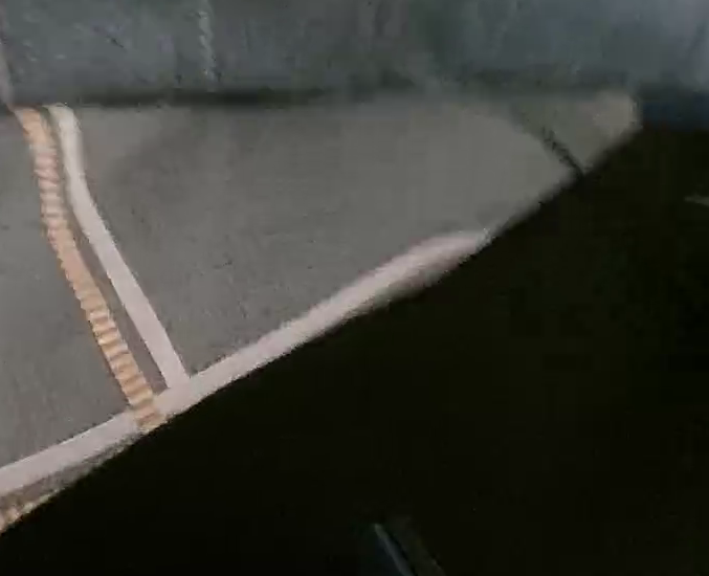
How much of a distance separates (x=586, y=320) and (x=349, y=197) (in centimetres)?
8.9

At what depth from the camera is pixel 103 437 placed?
0.138 m

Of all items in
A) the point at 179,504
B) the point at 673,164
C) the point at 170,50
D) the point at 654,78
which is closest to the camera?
the point at 179,504

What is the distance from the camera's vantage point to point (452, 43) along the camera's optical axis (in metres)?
0.276

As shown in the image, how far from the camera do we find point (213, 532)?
0.131 metres

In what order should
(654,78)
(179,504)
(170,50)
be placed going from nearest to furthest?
1. (179,504)
2. (170,50)
3. (654,78)

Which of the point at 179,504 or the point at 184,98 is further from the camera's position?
the point at 184,98

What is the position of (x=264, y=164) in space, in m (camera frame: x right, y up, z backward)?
(-0.029, 0.042, -0.216)

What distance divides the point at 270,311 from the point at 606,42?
278 mm

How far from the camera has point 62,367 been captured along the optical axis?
14.4cm

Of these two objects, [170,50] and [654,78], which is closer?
[170,50]

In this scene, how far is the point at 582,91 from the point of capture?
360 mm

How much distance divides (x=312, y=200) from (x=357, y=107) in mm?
72

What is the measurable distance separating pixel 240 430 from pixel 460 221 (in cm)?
11.9

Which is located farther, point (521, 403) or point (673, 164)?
point (673, 164)

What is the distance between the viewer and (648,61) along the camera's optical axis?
368 millimetres

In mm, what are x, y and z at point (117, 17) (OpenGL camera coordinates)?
(-67, 86, -178)

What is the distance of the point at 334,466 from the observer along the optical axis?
0.148 m

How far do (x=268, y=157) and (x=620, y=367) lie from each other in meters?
0.134

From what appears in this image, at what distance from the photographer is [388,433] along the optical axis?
0.513 ft

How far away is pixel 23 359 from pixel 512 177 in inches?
7.89

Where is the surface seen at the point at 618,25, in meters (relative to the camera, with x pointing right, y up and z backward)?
(0.161, 0.147, -0.327)

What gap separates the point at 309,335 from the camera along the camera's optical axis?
0.575 ft
